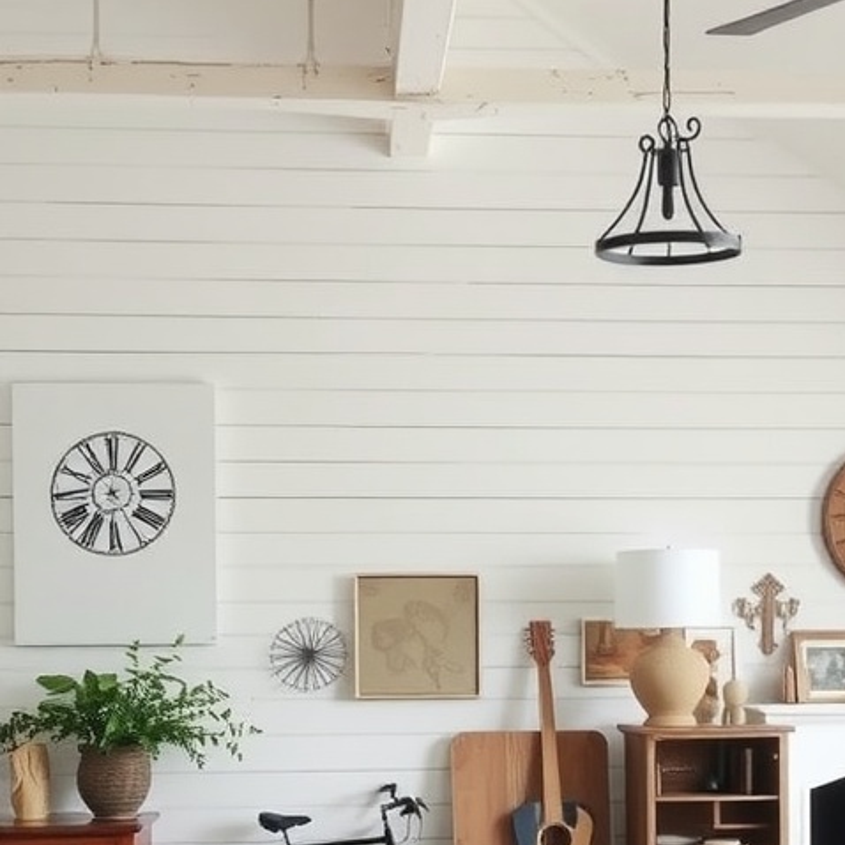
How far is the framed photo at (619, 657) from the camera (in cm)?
723.0
